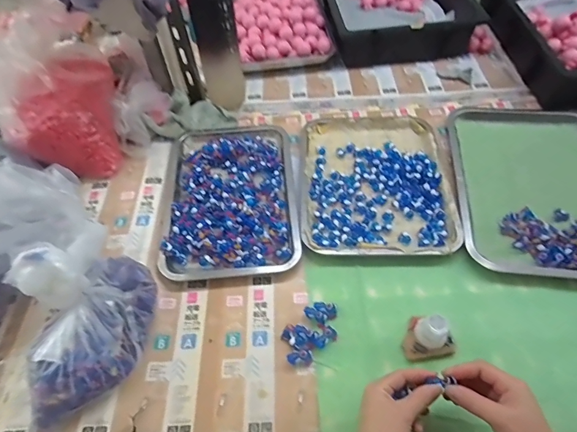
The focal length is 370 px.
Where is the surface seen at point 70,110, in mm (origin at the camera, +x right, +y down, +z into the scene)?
(-355, -172, 611)

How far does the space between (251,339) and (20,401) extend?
0.929ft

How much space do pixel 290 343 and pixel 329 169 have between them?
0.316 metres

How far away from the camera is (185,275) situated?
547 mm

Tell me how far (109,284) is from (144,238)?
0.124 meters

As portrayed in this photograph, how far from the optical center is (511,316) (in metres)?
0.511

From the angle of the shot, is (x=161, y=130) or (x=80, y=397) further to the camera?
(x=161, y=130)

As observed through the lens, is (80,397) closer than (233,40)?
Yes

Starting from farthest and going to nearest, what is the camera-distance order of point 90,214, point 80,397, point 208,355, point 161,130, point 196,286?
1. point 161,130
2. point 90,214
3. point 196,286
4. point 208,355
5. point 80,397

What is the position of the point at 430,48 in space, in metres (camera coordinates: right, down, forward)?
(0.309, -0.367, 0.817)

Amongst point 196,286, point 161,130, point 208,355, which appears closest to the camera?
point 208,355

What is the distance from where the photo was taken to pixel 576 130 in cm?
68.7

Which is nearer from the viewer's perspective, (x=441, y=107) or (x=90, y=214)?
(x=90, y=214)

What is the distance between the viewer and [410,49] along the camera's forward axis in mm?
837

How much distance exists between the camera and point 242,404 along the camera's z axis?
0.457 metres

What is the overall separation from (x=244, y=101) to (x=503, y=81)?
21.90 inches

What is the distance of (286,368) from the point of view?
1.574ft

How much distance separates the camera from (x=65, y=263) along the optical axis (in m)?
0.442

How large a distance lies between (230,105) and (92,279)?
1.515 feet

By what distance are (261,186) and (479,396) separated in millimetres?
422

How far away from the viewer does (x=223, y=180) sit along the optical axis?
661mm

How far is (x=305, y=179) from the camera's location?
25.28 inches

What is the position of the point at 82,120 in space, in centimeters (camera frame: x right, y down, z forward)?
(-33.8, -15.6, 61.4)
